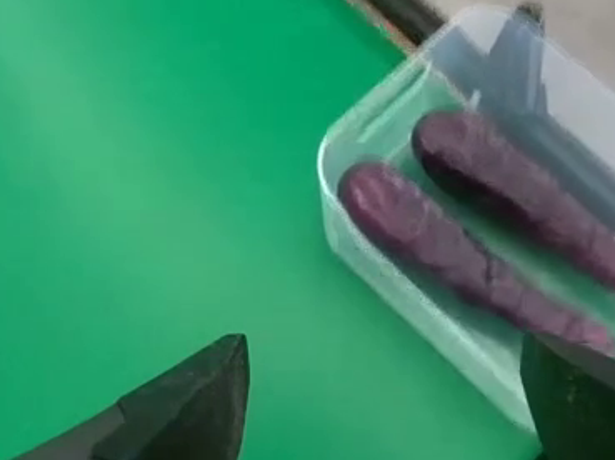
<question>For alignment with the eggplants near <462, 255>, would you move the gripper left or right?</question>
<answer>Right.</answer>
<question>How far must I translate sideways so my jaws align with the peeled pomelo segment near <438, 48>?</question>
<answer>Not in frame.</answer>
